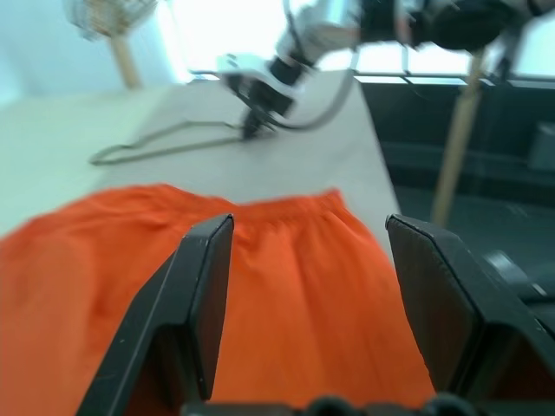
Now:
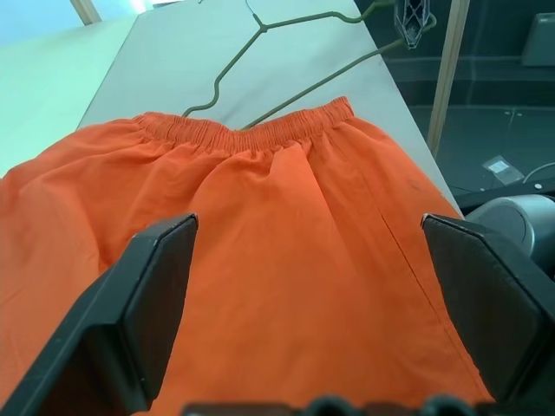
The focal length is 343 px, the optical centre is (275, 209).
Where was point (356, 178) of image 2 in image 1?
[333, 268]
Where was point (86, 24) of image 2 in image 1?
[126, 87]
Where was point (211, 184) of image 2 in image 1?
hidden
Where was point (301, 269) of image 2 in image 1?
[267, 348]
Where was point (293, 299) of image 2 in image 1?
[255, 376]
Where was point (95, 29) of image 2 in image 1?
[136, 92]
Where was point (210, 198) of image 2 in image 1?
hidden
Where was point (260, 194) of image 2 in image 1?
[245, 270]
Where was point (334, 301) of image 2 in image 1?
[290, 384]
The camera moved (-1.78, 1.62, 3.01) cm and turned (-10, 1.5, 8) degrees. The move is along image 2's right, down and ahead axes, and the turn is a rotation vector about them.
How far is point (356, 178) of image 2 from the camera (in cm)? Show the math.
Match in image 1: (333, 268)
Lens distortion: small
With the camera's turn undone = (333, 268) rotated by (10, -1.5, -8) degrees = (327, 200)
Disparity in x = 327 - 356 = -29 px
Pixels from centre = 327 - 275 = 52 px
Depth = (focal length * move right - pixels from centre * move ahead) / disparity = (343 * (-1.78) - 52 * 3.01) / (-29) = (-610.54 - 156.52) / (-29) = -767.06 / (-29) = 26.5 cm
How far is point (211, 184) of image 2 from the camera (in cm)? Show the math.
Match in image 1: hidden, so can't triangulate
Estimated depth ≈ 28.7 cm
